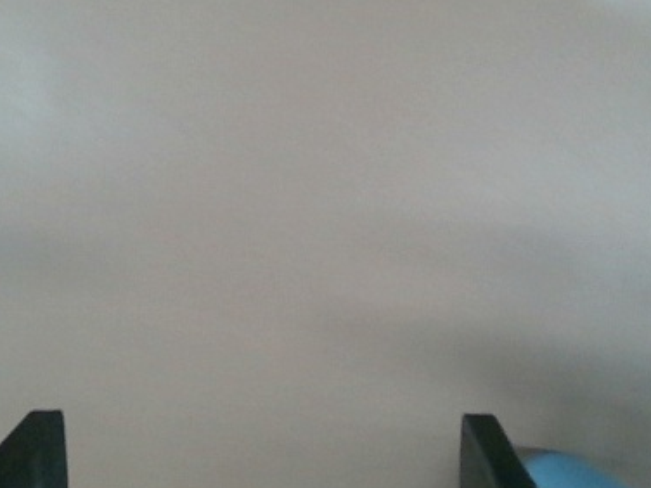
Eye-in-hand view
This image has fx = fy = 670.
Q1. Compute the depth of the point at (40, 461) in camera coordinates. (in mm)
A1. Around 137 mm

Q2. What's the camera's distance to the point at (315, 289) in mm?
A2. Around 475 mm

Q3. Find the distance between the point at (40, 461) and the point at (409, 4). (in mm)
A3. Around 398 mm

Q4. How far away from the viewer does the point at (407, 153) sit in mm?
A4. Around 468 mm

Q5. Quick one: depth of the point at (409, 4) in mm?
A5. Around 456 mm

Q6. The point at (315, 289) to the point at (156, 303), how far in mm?
A6. Around 111 mm

